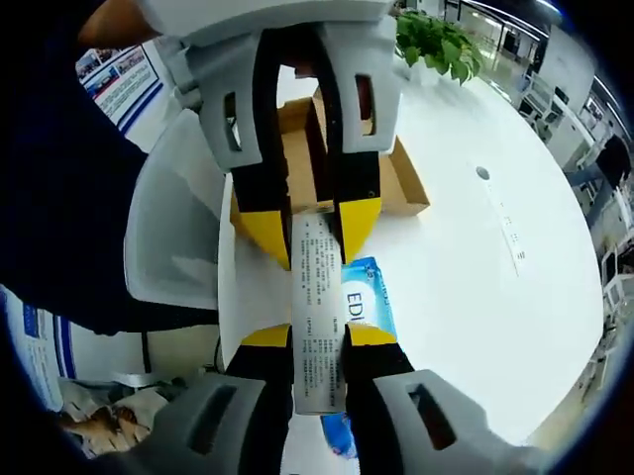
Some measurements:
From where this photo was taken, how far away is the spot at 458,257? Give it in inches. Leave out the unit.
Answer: 12
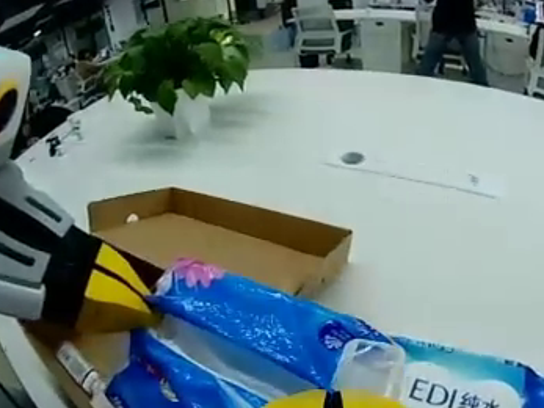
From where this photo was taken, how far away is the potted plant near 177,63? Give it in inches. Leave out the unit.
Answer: 26
